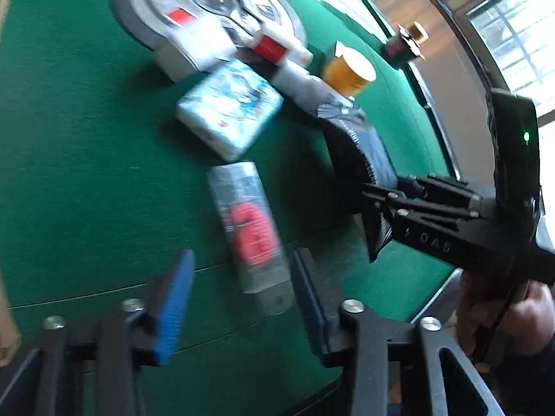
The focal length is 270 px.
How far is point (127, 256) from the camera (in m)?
0.154
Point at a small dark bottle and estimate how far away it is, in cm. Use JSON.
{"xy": [405, 41], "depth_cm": 34.5}
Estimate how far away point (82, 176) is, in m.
0.152
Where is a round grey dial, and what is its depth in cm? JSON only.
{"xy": [209, 3], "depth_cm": 24.0}
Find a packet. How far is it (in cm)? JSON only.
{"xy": [355, 149], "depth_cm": 19.4}
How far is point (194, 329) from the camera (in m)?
0.158
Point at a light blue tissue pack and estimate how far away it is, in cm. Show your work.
Pixel: (229, 108)
Edges: (201, 81), (260, 134)
Size in pixels = √((260 - 201)² + (134 - 81)²) = 79 px
Physical size ≈ 5.9 cm
Depth = focal length × physical size / size in pixels = 270 × 5.9 / 79 = 20.2 cm
